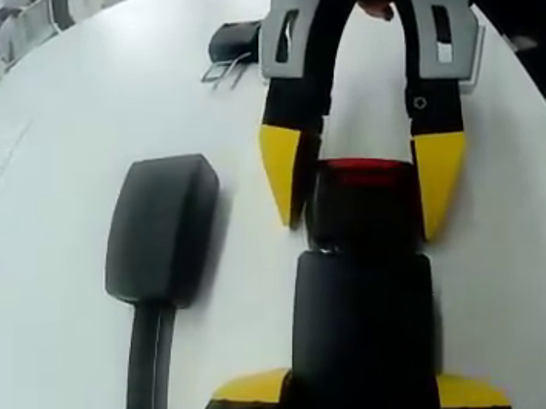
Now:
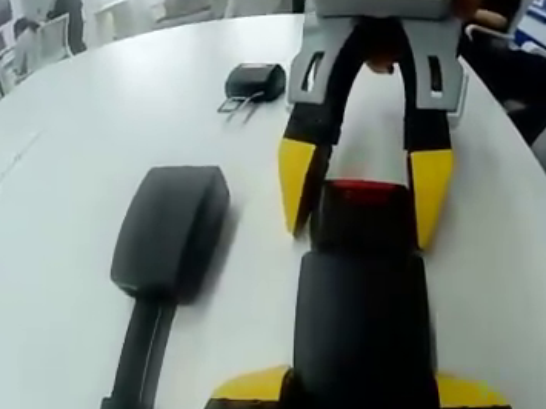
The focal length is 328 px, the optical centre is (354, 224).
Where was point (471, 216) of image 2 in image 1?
[483, 185]
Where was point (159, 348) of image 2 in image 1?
[163, 356]
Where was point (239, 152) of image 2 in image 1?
[228, 125]
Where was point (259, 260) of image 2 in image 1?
[254, 252]
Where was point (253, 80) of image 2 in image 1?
[238, 41]
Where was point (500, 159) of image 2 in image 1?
[514, 115]
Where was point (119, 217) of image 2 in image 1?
[110, 214]
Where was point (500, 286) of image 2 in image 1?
[513, 269]
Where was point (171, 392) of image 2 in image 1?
[179, 400]
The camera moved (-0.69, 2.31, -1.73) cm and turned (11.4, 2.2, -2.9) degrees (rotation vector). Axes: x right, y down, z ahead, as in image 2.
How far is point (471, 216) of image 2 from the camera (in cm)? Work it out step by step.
Same point in image 1: (483, 185)
Lens distortion: too large to triangulate
Estimated depth ≈ 20.6 cm
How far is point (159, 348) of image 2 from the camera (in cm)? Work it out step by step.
Same point in image 1: (163, 356)
Lens distortion: too large to triangulate
Estimated depth ≈ 12.7 cm
